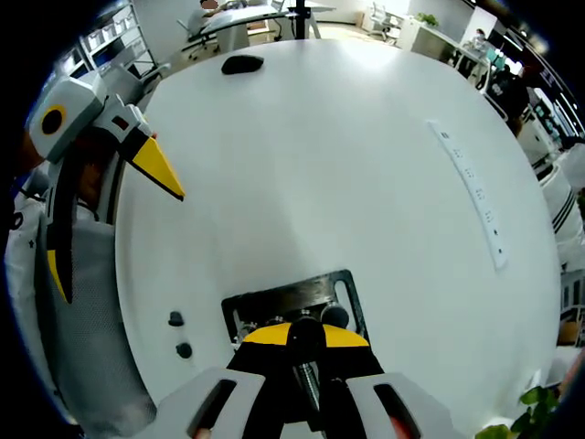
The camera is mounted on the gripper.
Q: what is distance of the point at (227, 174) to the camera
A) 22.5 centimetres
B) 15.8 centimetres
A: A
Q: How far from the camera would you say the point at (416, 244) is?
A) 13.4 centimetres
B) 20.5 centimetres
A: B
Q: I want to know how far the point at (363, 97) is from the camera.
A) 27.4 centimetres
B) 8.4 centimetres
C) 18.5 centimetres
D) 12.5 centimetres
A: A
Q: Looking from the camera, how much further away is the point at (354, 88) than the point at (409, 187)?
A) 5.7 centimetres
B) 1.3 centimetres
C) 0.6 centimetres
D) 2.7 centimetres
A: A
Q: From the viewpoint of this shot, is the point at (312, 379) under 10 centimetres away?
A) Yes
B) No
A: B
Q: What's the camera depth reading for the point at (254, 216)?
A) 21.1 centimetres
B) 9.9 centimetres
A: A
